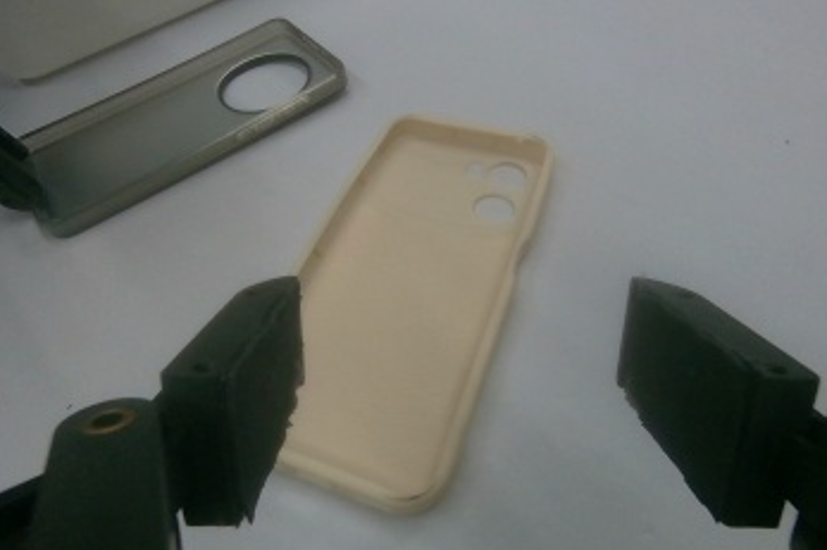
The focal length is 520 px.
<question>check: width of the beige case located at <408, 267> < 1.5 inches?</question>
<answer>no</answer>
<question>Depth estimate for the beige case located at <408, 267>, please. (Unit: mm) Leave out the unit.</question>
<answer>210</answer>
